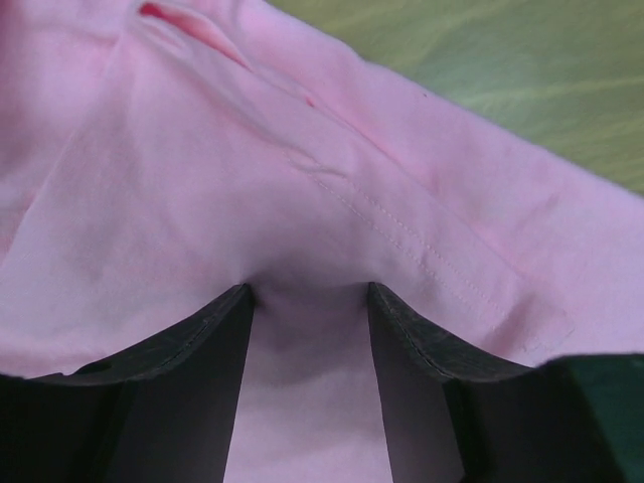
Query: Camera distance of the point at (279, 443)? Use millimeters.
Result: 159 mm
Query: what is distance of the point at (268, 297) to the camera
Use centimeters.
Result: 14.8 cm
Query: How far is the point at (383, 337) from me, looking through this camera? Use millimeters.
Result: 106 mm
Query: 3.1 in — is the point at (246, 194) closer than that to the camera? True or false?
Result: False
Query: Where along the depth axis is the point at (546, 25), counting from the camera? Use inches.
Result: 5.2 in
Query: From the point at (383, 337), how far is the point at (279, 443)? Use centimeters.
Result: 8.3 cm
